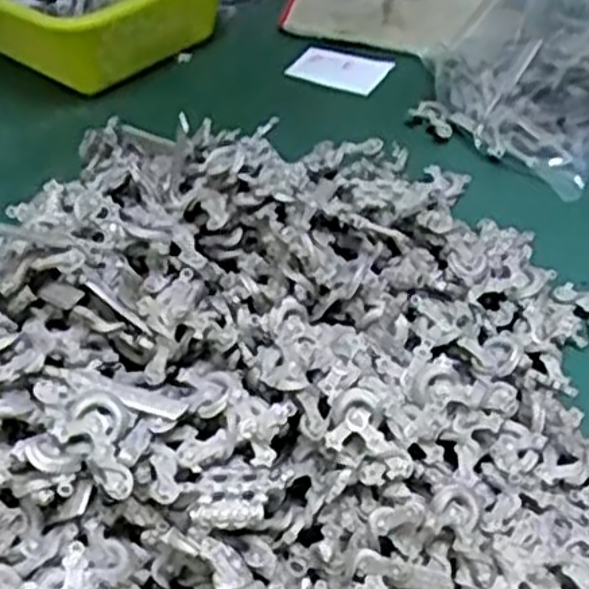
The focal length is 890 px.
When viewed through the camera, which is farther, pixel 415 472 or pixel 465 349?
pixel 465 349

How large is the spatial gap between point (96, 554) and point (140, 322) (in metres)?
0.10

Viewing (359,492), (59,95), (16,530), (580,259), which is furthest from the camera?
(59,95)

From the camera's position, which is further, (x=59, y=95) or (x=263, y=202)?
(x=59, y=95)

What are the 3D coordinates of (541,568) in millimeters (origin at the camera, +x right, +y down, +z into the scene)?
(101, 112, 355)

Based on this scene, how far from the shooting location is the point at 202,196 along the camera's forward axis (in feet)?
1.41

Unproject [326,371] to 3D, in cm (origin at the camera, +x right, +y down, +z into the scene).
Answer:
(1.5, 3.5, 40.2)

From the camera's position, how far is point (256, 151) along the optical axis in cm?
49.7

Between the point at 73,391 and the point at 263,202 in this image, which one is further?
the point at 263,202

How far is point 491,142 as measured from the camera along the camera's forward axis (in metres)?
0.64

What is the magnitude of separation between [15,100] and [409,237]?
37.2cm

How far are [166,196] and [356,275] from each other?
0.10m

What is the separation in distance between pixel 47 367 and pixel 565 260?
0.984 feet

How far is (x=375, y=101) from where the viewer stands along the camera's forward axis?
0.71m

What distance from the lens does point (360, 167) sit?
1.782 ft

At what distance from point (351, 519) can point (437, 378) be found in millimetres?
77

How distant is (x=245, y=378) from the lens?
0.39 meters

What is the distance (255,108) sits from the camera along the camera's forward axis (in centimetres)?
71.0

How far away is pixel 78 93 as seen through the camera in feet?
2.39

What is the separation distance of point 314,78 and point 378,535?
47.3 centimetres

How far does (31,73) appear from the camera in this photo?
29.22 inches

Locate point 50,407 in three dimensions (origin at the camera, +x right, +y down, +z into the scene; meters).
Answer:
(-0.100, 0.047, 0.369)

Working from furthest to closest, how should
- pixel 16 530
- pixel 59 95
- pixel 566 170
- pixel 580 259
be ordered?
pixel 59 95 > pixel 566 170 > pixel 580 259 > pixel 16 530
